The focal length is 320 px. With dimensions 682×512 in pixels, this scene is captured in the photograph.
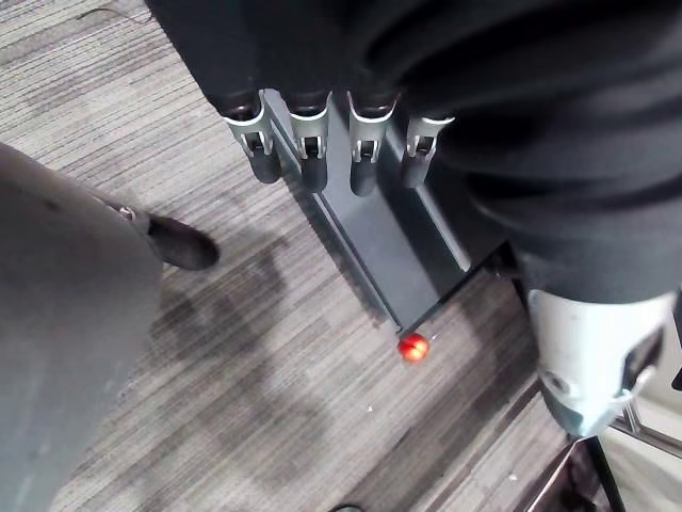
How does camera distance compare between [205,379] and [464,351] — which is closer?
[205,379]

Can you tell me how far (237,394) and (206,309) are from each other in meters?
0.172

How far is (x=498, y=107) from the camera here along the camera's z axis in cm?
5.5

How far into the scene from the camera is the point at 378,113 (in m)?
0.123

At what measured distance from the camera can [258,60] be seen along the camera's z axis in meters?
0.073

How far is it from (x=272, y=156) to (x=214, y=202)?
1.511 ft

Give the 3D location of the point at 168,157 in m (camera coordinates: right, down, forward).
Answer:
(-0.295, -0.176, 0.526)

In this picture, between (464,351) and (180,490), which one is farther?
(464,351)

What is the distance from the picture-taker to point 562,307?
8.7 centimetres

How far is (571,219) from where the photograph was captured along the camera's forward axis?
0.207 feet

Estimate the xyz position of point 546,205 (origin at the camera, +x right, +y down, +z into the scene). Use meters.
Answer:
(0.039, -0.012, 0.064)

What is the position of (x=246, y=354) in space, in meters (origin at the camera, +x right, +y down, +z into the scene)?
(-0.196, 0.169, 0.611)

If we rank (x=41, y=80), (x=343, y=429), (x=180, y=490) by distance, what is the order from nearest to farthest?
1. (x=41, y=80)
2. (x=180, y=490)
3. (x=343, y=429)

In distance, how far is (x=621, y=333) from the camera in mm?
85

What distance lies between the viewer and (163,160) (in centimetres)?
52.4

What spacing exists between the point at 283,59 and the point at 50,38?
64.2 centimetres

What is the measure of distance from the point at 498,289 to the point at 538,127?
2.842 ft

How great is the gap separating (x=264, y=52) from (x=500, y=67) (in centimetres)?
4.9

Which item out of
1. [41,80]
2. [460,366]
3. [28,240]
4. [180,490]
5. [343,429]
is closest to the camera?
[28,240]

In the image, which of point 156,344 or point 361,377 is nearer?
point 156,344

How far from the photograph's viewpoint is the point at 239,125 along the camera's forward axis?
118mm

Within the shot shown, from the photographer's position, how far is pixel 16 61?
1.470ft

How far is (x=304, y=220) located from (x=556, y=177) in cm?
58.5
